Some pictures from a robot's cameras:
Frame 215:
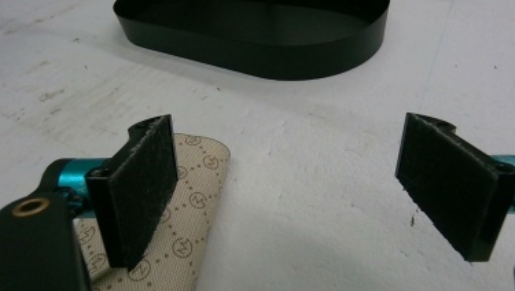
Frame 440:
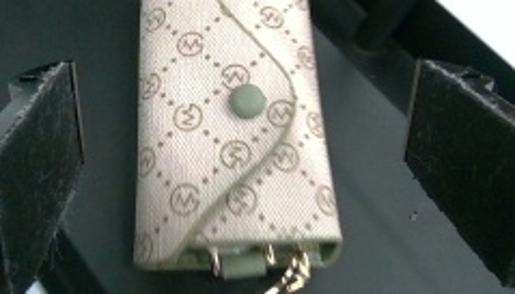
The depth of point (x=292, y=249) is 14.7cm.
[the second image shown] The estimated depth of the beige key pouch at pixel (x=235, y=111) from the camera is 13.4cm.
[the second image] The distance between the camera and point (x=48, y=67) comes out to 9.5cm.
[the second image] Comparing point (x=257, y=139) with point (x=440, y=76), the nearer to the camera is point (x=440, y=76).
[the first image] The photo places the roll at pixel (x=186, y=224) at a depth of 13.1cm.
